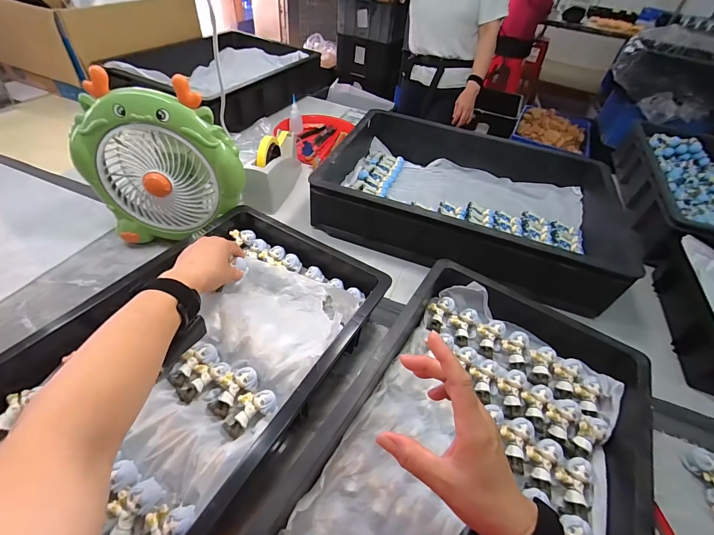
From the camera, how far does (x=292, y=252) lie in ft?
1.865

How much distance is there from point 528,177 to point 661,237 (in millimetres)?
290

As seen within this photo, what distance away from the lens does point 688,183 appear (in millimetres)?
777

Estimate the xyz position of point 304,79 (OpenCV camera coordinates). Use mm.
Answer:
(-182, -657, 1156)

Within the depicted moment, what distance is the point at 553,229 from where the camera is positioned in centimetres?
71.5

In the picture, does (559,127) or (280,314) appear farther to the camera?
(559,127)

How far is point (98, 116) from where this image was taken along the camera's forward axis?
483mm

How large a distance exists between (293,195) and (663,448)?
75.9 cm

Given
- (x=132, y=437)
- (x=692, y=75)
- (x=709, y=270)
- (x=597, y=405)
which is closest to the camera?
(x=132, y=437)

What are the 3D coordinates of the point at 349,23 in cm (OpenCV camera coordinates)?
(-4.3, -148.0, 201.4)

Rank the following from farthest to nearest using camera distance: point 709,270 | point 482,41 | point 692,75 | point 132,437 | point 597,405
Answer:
point 692,75 > point 482,41 > point 709,270 > point 597,405 > point 132,437

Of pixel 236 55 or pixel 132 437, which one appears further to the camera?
pixel 236 55

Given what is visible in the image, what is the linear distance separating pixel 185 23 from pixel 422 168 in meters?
0.969

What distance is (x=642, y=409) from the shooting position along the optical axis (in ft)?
1.248

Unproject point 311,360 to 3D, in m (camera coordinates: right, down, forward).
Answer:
(-0.058, 0.118, 0.422)

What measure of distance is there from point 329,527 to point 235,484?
10.6 cm

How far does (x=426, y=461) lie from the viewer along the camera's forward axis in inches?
10.04

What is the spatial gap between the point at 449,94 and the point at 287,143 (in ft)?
2.595

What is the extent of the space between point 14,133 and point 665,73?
94.15 inches

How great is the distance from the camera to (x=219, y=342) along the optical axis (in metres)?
0.455

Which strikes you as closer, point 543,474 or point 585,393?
point 543,474

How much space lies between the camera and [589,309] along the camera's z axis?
0.567m

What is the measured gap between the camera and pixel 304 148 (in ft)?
2.937
